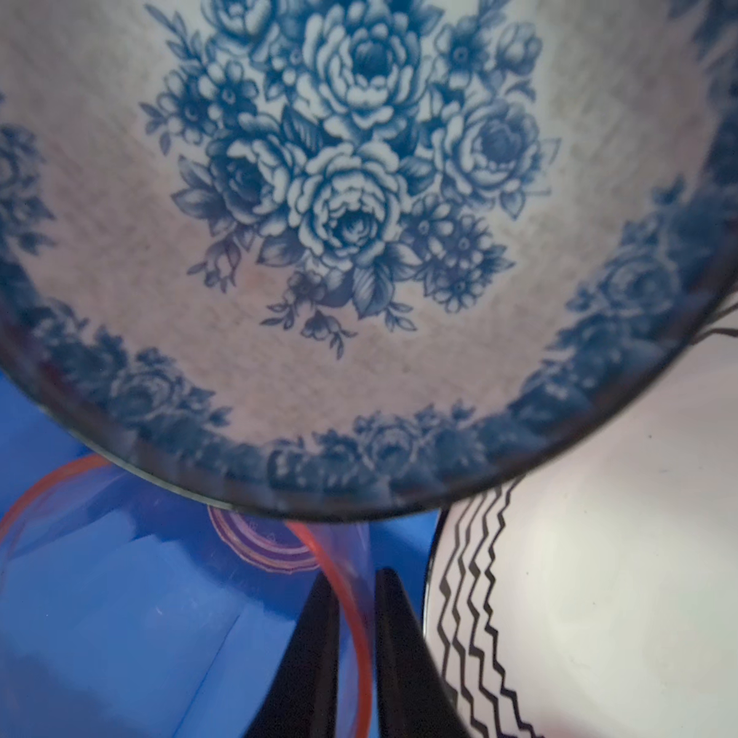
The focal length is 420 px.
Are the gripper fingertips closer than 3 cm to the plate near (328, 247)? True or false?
False
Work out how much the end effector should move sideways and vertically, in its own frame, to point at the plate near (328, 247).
0.5 cm left, 6.6 cm up
